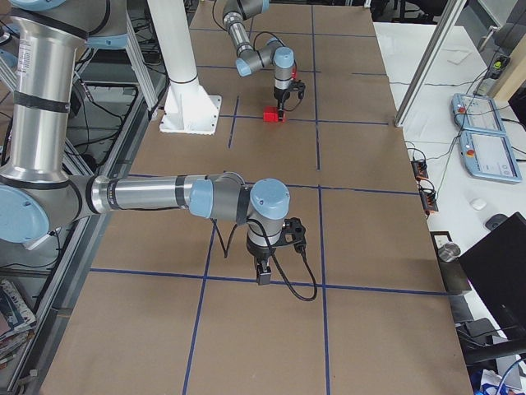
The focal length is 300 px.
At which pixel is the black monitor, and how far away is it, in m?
(496, 264), 0.855 m
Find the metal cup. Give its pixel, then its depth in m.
(448, 252), 1.087 m
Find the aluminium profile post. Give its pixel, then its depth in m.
(454, 12), 1.015 m
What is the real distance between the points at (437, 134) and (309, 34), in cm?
100.2
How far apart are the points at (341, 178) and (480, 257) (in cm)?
54.2
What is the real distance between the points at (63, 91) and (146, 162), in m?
0.753
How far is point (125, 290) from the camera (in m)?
1.002
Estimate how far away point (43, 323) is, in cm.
165.7
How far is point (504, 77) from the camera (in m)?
1.635
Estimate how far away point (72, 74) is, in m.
0.581
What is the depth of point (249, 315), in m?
0.954
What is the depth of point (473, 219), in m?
1.271
